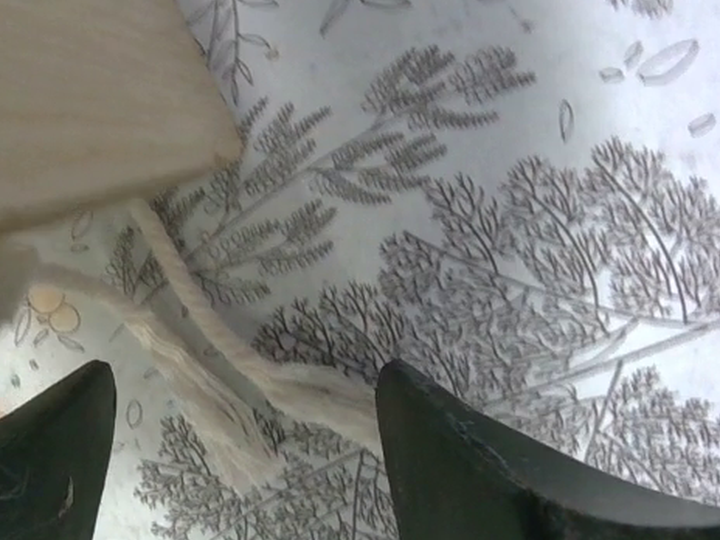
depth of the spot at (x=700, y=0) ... 14.2 centimetres
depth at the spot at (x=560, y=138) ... 14.8 centimetres
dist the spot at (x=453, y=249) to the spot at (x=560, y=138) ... 3.1 centimetres
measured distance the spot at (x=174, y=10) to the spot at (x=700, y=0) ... 10.4 centimetres
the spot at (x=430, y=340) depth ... 15.8 centimetres
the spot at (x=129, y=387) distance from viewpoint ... 16.4 centimetres
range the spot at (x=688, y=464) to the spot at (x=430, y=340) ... 6.3 centimetres
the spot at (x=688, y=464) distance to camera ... 16.2 centimetres
